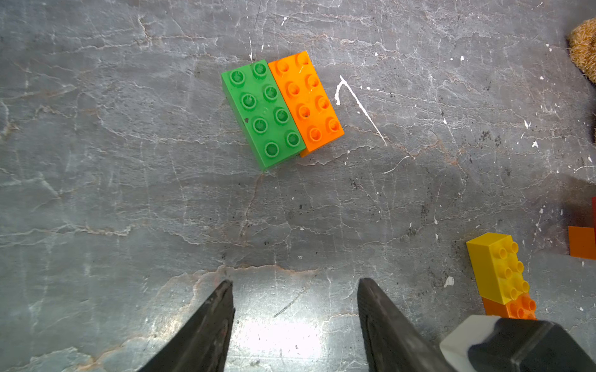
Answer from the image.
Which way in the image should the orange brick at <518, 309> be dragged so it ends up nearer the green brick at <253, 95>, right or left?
left
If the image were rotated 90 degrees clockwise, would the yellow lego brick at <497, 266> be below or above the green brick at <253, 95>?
below
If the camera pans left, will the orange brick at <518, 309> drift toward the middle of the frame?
no
